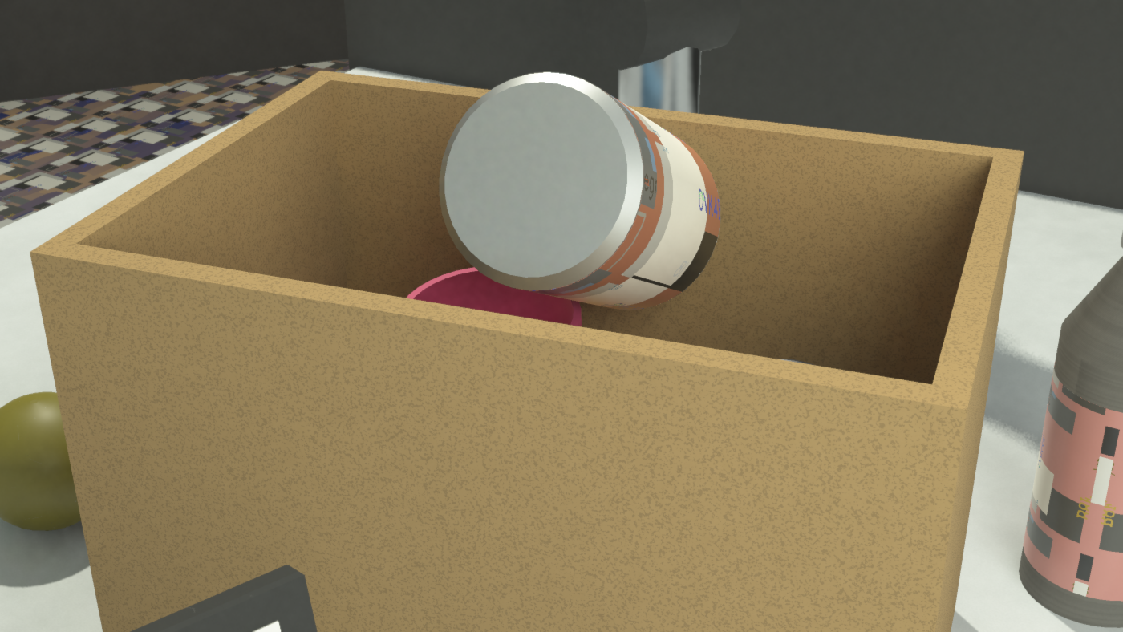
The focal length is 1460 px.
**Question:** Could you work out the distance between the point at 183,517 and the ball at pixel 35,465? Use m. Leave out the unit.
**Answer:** 0.199

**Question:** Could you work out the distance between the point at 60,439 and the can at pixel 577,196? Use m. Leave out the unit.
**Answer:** 0.325

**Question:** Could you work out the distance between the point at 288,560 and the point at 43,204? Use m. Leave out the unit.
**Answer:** 2.884

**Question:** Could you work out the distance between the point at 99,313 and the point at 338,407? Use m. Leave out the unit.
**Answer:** 0.088

